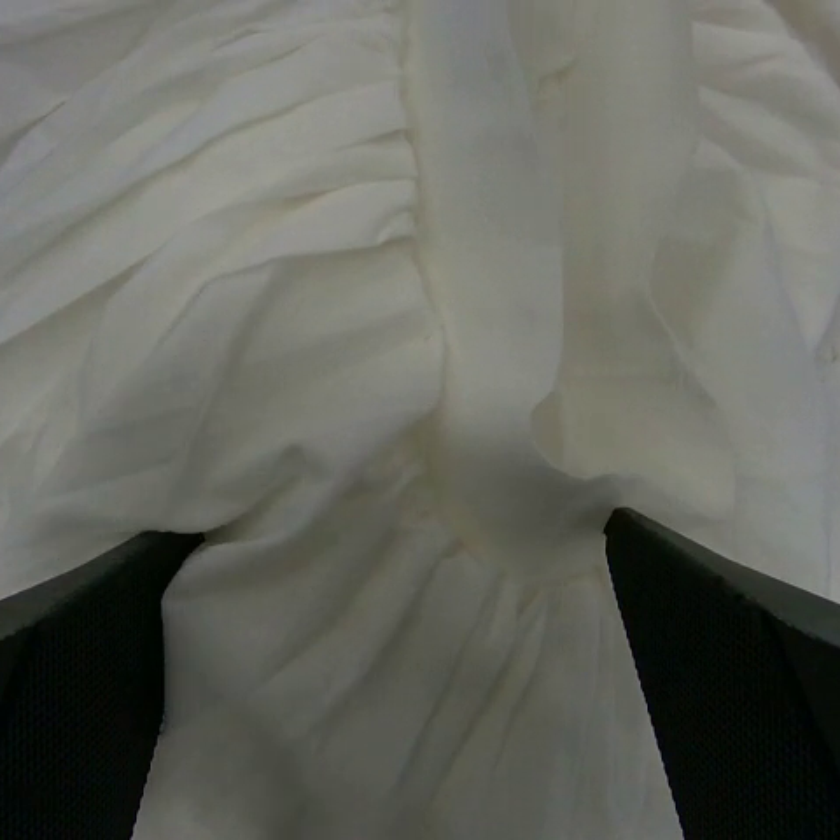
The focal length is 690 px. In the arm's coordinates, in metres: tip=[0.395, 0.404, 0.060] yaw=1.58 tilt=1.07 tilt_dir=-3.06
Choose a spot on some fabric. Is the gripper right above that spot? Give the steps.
Fabric: at (370, 293)
Spot straight below the gripper: (403, 513)
Offset right in the picture ≈ -0.004 m
Offset up in the picture ≈ 0.043 m
Picture right, in the arm's axes = (cos(yaw), sin(yaw)) = (cos(1.58), sin(1.58)) = (-0.009, 1.000)
Picture up, in the arm's axes = (-sin(yaw), cos(yaw)) = (-1.000, -0.009)
Move = offset right × picture right + offset up × picture up = -0.004 × (-0.009, 1.000) + 0.043 × (-1.000, -0.009) = (-0.043, -0.004) m
Goal = tip + move = (0.395, 0.404) + (-0.043, -0.004) = (0.352, 0.400) m
Distance to move = √((-0.043)² + (-0.004)²) = 0.043 m
Lined up (within 0.02 m)? 0.043 ≥ 0.02, so no
